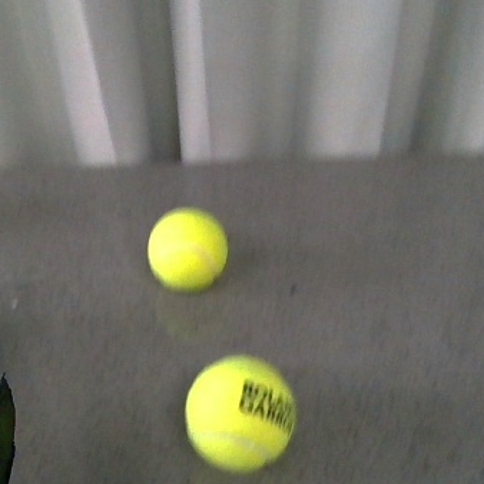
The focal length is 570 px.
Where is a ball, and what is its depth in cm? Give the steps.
Position in the image: (241, 407)
Edge pixels: (215, 364), (265, 464)
Span in pixels = sqrt((265 - 215)^2 + (464 - 364)^2) = 112 px
True span ≈ 6.6 cm
Depth = focal length * true span / span in pixels = 570 * 6.6 / 112 = 33.6 cm
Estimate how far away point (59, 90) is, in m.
0.647
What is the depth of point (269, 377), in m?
0.351
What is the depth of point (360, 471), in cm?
36.1
